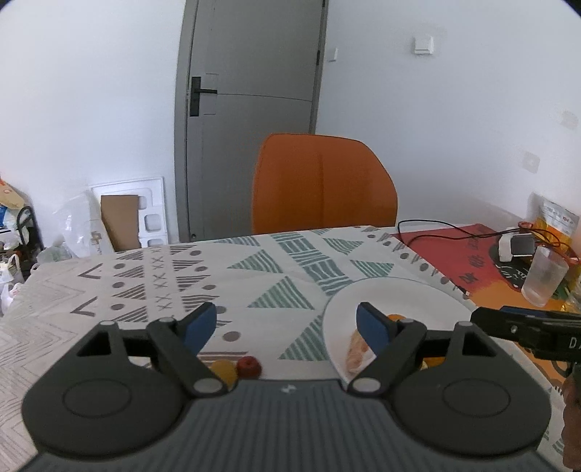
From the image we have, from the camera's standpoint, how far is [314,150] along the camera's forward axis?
2.468ft

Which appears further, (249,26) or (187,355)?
(249,26)

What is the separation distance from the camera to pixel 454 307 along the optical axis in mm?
292

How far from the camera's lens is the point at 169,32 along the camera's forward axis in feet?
3.376

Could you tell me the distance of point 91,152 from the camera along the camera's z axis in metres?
1.161

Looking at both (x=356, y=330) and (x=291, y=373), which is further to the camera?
(x=356, y=330)

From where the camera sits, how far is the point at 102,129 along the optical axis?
1.140m

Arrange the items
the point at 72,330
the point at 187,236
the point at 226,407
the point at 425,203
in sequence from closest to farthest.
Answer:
the point at 226,407 → the point at 72,330 → the point at 425,203 → the point at 187,236

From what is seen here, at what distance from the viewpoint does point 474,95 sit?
658mm

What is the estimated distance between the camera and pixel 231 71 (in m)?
1.283

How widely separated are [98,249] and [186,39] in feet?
4.048

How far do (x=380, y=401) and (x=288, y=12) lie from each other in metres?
1.844

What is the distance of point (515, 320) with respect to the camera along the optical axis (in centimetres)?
13.3

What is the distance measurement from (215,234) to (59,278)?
1.418 metres

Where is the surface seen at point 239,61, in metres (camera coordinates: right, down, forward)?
(-0.281, -1.032, 1.268)

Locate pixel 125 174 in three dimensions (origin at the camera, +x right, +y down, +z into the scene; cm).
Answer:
(-93.4, -39.1, 131.2)

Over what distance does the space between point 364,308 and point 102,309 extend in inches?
11.99

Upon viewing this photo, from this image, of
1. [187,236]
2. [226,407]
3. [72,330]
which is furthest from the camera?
[187,236]

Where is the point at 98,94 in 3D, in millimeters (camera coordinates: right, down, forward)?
(-1035, -805, 1034)

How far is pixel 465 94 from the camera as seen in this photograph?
0.691 meters

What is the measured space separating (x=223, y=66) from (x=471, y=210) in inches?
55.64

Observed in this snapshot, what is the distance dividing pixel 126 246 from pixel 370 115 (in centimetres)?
153.5
